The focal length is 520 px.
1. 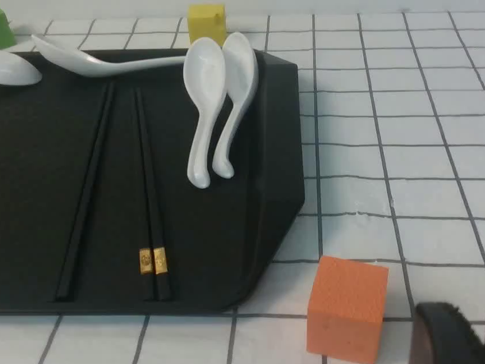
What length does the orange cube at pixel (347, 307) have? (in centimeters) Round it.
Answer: 5 centimeters
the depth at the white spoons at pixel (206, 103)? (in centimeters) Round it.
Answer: 39 centimeters
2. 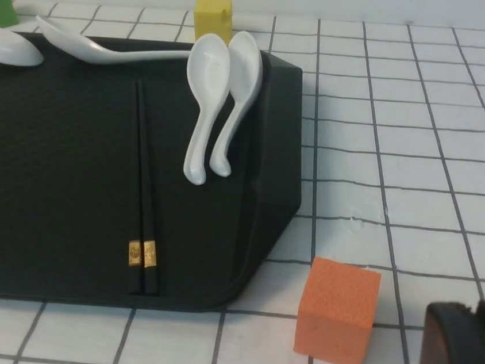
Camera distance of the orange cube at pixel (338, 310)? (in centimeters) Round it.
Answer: 24 centimeters
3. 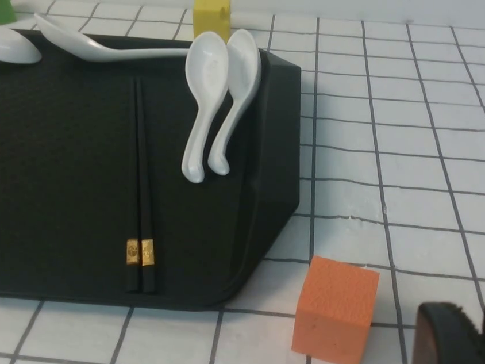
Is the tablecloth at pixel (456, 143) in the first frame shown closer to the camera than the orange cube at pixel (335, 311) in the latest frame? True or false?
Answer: false
